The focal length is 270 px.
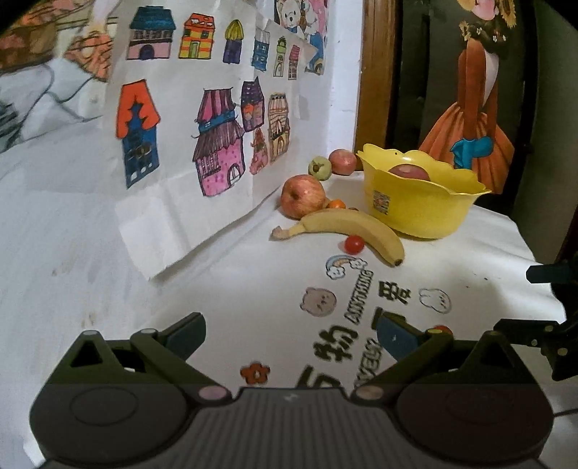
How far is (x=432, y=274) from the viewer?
0.993ft

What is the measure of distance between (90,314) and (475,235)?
551mm

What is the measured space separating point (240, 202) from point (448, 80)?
2.894 ft

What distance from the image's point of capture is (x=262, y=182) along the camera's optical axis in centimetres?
35.1

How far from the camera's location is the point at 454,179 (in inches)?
15.78

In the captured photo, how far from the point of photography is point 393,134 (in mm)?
770

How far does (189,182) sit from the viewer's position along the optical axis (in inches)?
9.14

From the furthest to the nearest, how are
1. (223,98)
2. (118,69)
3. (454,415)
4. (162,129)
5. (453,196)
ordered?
(453,196), (223,98), (162,129), (118,69), (454,415)

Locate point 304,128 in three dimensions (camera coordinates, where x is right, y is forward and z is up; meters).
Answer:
(0.027, 0.476, 0.232)

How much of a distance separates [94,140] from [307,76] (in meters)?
0.410

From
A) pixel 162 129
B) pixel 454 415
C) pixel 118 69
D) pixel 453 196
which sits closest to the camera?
pixel 454 415

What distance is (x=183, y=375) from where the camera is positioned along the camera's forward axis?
67mm

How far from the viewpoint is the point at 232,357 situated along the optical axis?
0.642 feet

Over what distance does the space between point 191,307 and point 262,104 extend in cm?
25.7

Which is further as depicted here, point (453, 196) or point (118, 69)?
point (453, 196)

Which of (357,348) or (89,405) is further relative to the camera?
(357,348)

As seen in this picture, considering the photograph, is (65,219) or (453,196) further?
(453,196)

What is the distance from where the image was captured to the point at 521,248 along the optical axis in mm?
374

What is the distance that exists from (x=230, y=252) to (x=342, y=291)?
0.139 metres

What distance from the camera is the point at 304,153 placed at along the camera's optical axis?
0.506m

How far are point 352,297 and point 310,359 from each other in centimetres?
8.7

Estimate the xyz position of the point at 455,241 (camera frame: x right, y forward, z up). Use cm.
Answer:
(26.8, 37.7, 1.4)

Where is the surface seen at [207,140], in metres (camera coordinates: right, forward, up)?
(-0.081, 0.237, 0.107)
